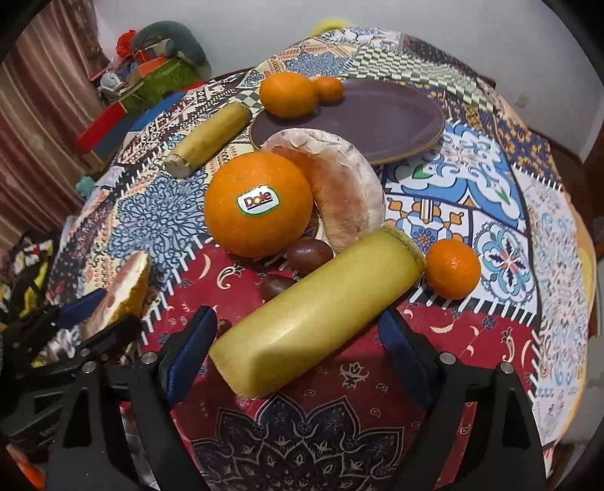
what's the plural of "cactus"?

cacti or cactuses

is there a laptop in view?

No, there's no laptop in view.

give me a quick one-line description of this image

A wrist or gripper camera view of oranges, a peeled citrus piece, small dark round items, yellow-green cylindrical pieces and a dark plate, with black gripper fingers at the bottom.

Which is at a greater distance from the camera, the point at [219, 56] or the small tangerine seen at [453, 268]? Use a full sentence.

Depth comparison of the point at [219, 56] and the small tangerine seen at [453, 268]: the farther is the point at [219, 56].

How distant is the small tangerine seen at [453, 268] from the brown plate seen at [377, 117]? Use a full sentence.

The brown plate seen at [377, 117] and the small tangerine seen at [453, 268] are 18.0 centimetres apart.

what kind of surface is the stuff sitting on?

a colorful patchwork-patterned cloth

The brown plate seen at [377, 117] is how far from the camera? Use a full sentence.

The distance between the camera and the brown plate seen at [377, 117] comes out to 20.0 centimetres.

